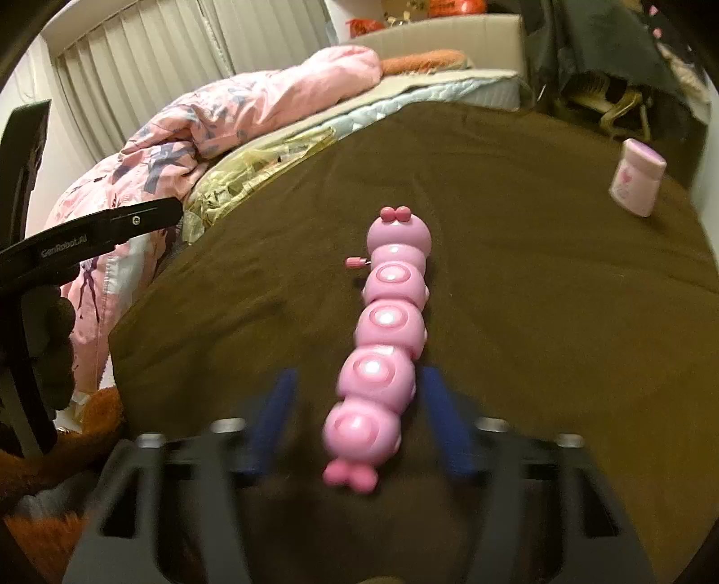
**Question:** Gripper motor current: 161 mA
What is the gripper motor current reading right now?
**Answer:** 161 mA

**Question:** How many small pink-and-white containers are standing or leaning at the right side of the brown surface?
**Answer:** There is one small container there.

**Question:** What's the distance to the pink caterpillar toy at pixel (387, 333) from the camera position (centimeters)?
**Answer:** It's about 11.6 centimeters away.

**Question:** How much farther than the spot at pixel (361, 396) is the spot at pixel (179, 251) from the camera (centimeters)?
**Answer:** That's about 32.0 centimeters.

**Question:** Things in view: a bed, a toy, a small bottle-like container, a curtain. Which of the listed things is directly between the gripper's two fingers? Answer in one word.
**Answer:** Toy

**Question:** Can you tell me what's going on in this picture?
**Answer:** A pink segmented toy lies on a dark brown surface in front of a gripper, with a bed and curtains in the background.

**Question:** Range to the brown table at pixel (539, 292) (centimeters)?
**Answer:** About 14.3 centimeters.

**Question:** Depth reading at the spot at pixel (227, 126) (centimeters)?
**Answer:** Around 45.3 centimeters.

